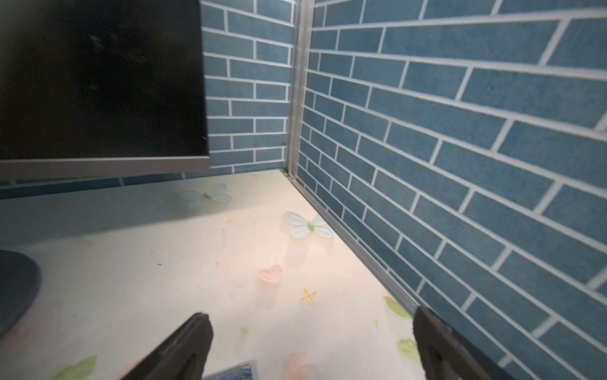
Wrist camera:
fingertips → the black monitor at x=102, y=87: 22cm
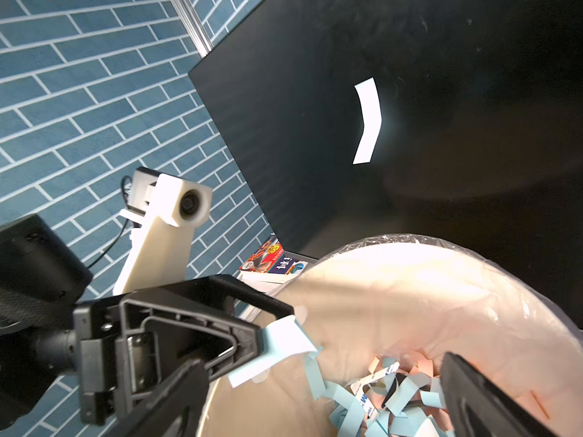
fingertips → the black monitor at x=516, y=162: 21cm
